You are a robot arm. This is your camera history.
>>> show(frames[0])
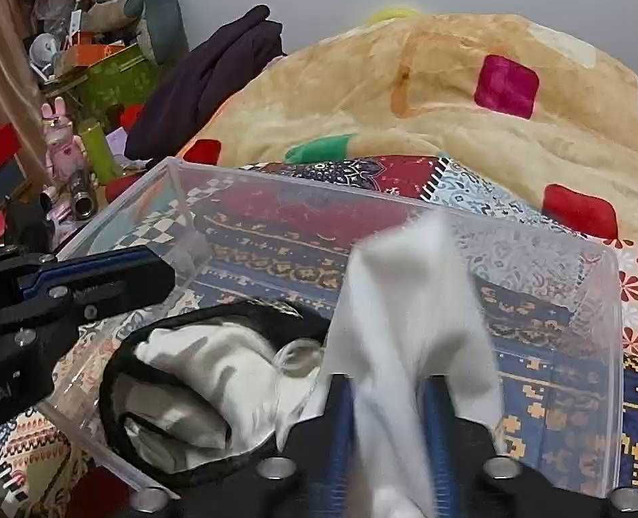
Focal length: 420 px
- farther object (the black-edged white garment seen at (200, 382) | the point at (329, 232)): point at (329, 232)
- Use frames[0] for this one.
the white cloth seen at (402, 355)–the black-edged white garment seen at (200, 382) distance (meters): 0.109
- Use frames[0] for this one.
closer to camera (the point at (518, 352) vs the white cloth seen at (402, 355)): white cloth seen at (402, 355)
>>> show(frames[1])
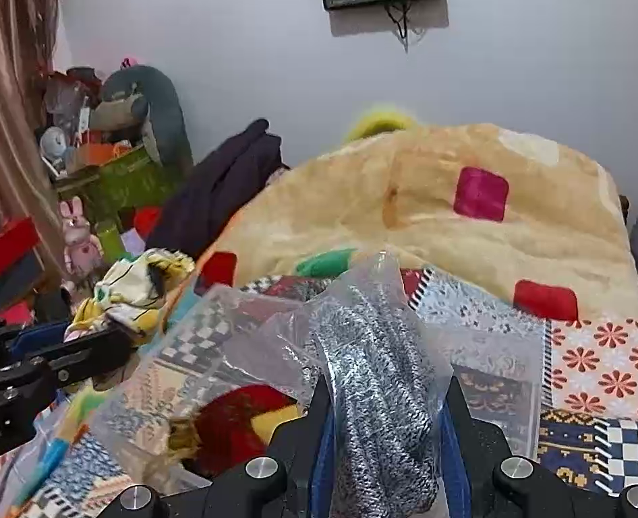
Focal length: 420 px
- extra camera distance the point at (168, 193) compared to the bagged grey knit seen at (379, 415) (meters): 1.667
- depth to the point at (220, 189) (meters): 0.883
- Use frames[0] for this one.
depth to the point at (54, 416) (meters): 0.122
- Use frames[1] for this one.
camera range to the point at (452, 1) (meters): 1.144
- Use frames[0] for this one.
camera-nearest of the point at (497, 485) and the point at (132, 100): point at (497, 485)
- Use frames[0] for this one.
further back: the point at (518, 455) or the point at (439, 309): point at (518, 455)
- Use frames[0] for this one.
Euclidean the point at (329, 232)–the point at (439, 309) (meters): 0.114
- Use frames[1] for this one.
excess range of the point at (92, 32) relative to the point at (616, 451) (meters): 1.461
